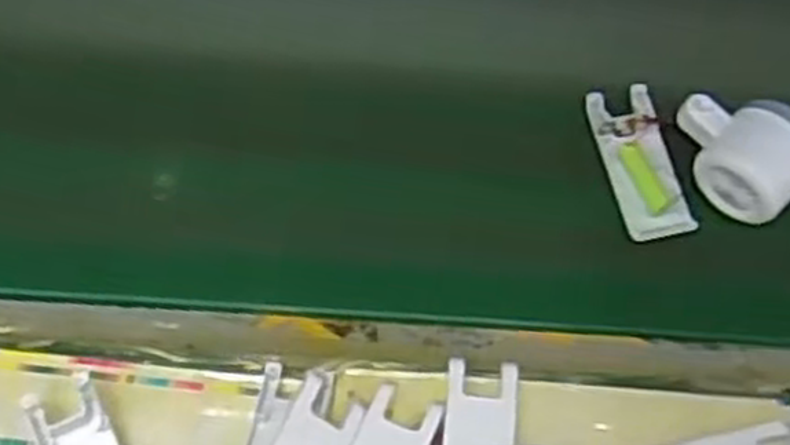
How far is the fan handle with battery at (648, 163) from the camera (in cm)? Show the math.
Edge pixels: (599, 92), (654, 241)
Actual size ≈ 9.9 cm
Apparent size = √((654 − 599)² + (241 − 92)²) = 159 px
Focal length ≈ 1060 px
Depth = focal length × actual size / apparent size = 1060 × 9.9 / 159 = 66.0 cm
